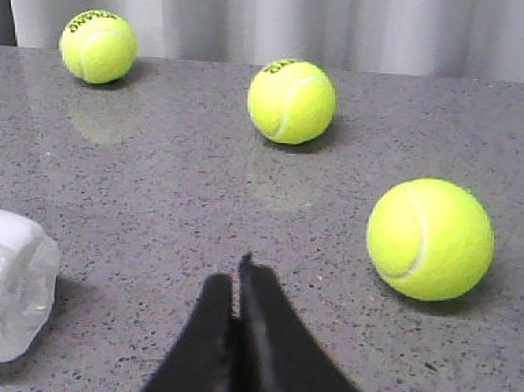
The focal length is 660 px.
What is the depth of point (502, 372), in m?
0.330
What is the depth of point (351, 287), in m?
0.382
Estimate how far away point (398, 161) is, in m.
0.507
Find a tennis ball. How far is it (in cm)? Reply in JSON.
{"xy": [430, 230], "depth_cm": 34.4}
